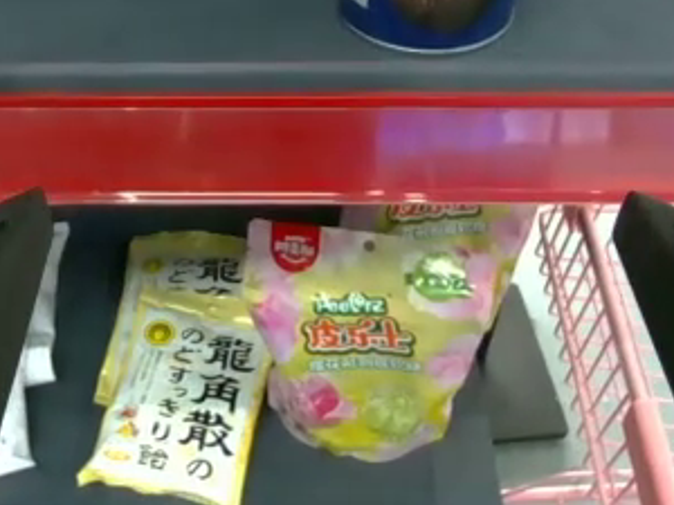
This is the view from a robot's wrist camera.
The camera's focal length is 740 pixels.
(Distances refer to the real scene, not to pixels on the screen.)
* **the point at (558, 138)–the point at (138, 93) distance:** 15 centimeters
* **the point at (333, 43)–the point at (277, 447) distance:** 42 centimeters
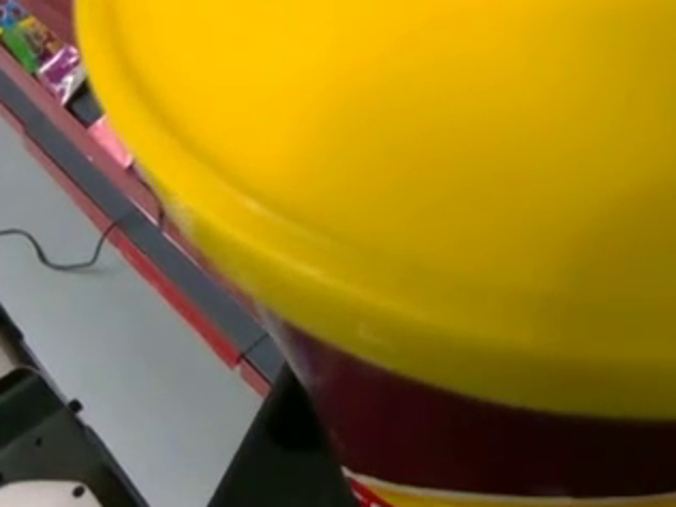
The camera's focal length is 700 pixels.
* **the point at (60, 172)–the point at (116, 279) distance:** 30 centimeters
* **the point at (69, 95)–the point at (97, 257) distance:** 50 centimeters
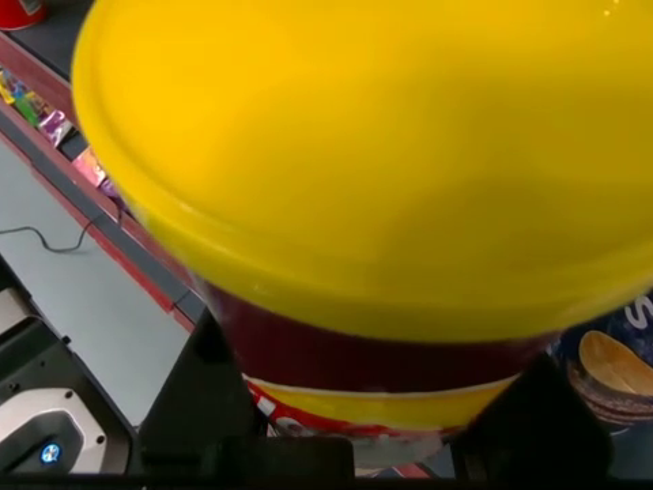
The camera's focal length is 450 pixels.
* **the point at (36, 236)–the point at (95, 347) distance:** 48 centimeters
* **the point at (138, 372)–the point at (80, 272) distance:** 39 centimeters
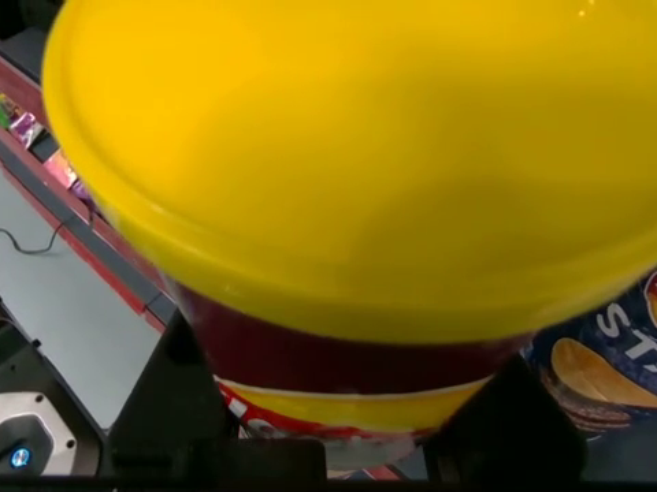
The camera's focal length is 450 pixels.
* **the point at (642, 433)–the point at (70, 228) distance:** 142 centimeters
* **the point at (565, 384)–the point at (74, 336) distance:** 131 centimeters
